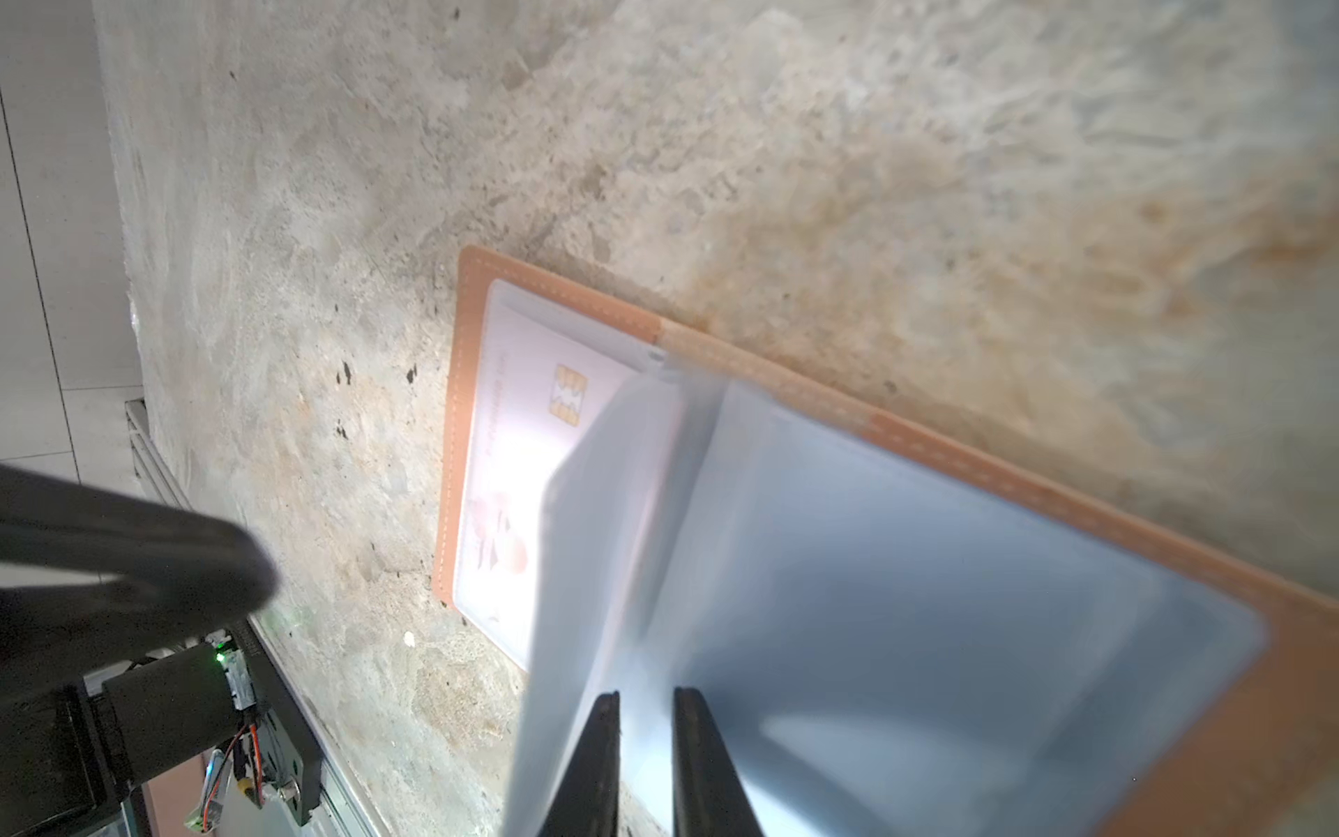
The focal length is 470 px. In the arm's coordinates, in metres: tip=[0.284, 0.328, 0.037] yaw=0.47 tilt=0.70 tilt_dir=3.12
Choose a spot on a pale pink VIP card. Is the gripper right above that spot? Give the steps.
Pale pink VIP card: at (551, 381)
Spot straight below the gripper: (690, 671)
Offset right in the picture ≈ -0.039 m
Offset up in the picture ≈ 0.062 m
Picture right, in the arm's axes = (cos(yaw), sin(yaw)) = (cos(0.47), sin(0.47)) = (0.892, 0.453)
Picture up, in the arm's axes = (-sin(yaw), cos(yaw)) = (-0.453, 0.892)
Move = offset right × picture right + offset up × picture up = -0.039 × (0.892, 0.453) + 0.062 × (-0.453, 0.892) = (-0.063, 0.038) m
Goal = tip + move = (0.284, 0.328) + (-0.063, 0.038) = (0.221, 0.366) m
Distance to move = √((-0.063)² + 0.038²) = 0.074 m
Lined up (within 0.02 m)? 0.074 ≥ 0.02, so no
